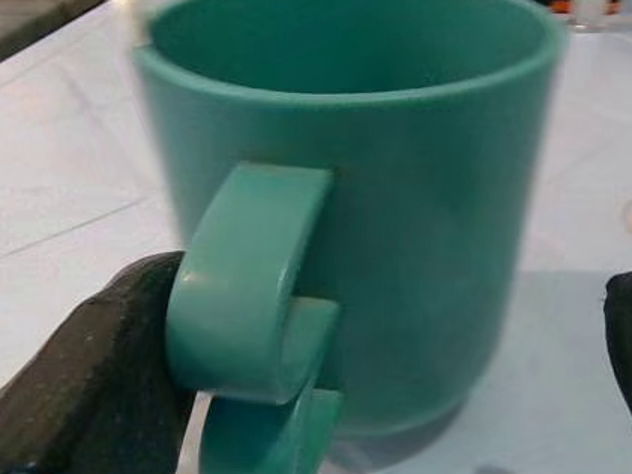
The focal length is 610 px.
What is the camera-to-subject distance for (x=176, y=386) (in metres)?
0.08

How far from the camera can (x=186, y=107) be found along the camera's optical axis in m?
0.09

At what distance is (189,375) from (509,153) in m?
0.06

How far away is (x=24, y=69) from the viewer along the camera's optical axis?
39.3 cm

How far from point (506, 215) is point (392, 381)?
1.59 inches

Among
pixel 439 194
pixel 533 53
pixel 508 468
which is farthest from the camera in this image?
pixel 508 468

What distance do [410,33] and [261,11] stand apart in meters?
0.04

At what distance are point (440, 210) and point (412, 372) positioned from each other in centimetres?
4.1

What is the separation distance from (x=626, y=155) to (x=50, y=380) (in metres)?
0.27

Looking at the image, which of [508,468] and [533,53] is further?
[508,468]

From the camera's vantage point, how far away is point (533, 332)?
18.0 cm

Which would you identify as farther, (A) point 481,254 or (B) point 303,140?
(A) point 481,254

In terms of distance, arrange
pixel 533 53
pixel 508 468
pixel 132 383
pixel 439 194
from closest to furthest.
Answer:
pixel 132 383
pixel 439 194
pixel 533 53
pixel 508 468

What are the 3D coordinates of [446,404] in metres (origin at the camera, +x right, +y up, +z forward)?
(0.030, -0.038, 0.137)

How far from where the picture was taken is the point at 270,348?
0.07 meters

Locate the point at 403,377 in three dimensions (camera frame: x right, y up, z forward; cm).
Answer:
(1.8, -2.8, 12.2)

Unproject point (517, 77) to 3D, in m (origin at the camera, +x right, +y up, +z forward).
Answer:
(0.031, 0.024, 0.091)

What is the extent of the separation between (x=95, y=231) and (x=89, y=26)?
0.919 ft

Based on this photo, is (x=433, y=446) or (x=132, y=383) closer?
(x=132, y=383)

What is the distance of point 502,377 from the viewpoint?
0.548 feet

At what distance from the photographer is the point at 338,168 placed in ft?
0.29

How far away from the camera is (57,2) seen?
510 mm

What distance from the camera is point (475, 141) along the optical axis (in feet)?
0.30
